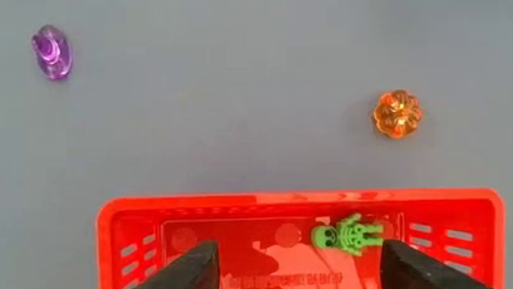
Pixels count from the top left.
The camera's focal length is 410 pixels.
Prompt: When the gripper slides sideways to push the purple trinket, which side of the gripper trails, left or right, from the camera's view?
A) left
B) right
Response: B

Prompt: Is the purple trinket lost if only the left half of the frame is kept?
A) no
B) yes
Response: A

